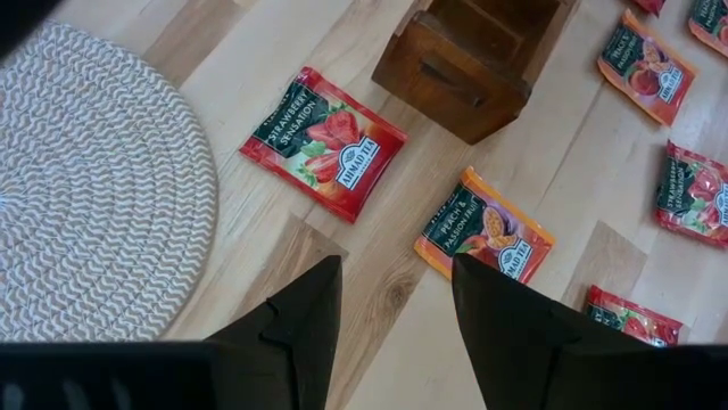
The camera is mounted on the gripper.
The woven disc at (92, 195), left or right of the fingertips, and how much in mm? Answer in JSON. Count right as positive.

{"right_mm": -145}

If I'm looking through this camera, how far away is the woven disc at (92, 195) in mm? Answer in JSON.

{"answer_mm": 180}

